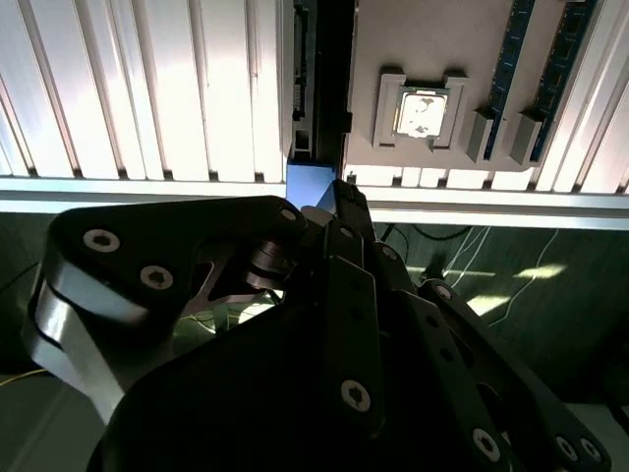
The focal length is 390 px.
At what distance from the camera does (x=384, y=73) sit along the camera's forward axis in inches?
10.84

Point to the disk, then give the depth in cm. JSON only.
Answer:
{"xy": [310, 181], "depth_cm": 16.6}

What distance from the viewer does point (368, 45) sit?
0.275 metres

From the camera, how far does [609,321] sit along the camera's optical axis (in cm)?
159.7

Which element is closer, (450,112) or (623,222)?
(450,112)

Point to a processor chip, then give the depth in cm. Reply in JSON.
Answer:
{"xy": [423, 112], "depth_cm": 28.8}

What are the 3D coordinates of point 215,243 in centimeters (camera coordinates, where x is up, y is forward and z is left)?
(-0.2, 9.3, 2.3)

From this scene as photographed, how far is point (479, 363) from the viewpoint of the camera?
0.102 meters

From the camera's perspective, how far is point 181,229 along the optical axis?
0.087 m

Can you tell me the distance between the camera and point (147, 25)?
276 millimetres

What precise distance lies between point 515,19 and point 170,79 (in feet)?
0.816

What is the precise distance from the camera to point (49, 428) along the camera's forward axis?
5.291ft

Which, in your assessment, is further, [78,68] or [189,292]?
[78,68]

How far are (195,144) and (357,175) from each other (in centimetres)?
13.9

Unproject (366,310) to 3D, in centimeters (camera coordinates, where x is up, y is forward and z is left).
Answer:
(-1.7, 8.8, -1.2)

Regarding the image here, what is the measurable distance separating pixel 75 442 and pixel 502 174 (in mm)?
1912

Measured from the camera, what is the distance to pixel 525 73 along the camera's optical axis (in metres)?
0.284

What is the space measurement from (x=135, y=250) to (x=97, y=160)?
0.996 feet

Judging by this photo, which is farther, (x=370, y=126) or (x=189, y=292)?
(x=370, y=126)
